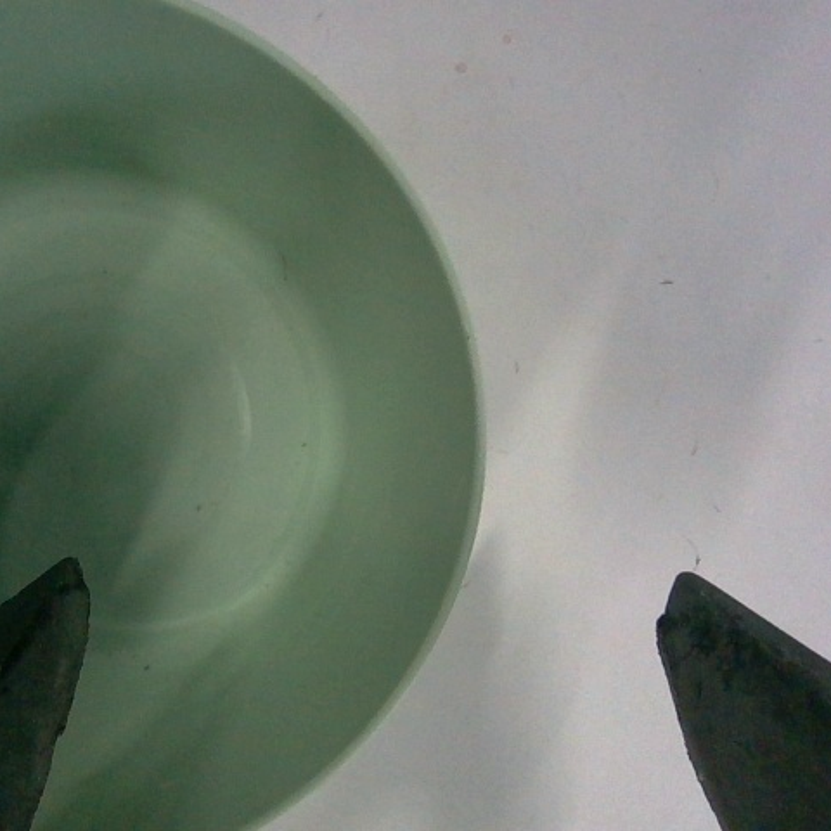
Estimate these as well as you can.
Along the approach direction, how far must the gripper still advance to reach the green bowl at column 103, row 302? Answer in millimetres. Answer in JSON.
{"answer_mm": 48}
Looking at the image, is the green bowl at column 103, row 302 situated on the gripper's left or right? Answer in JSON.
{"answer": "left"}
